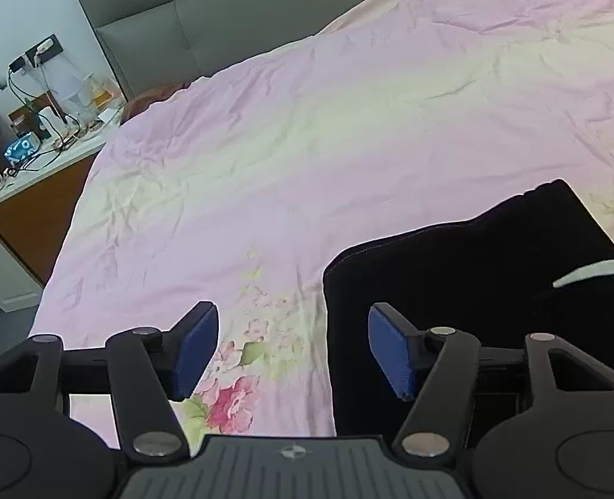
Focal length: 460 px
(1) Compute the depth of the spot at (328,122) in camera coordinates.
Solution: I'd estimate 88.3 centimetres.
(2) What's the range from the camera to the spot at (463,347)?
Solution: The depth is 9.9 centimetres.
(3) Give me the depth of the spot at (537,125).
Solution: I'd say 66.7 centimetres.
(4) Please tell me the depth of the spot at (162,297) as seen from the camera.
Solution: Roughly 69.4 centimetres.
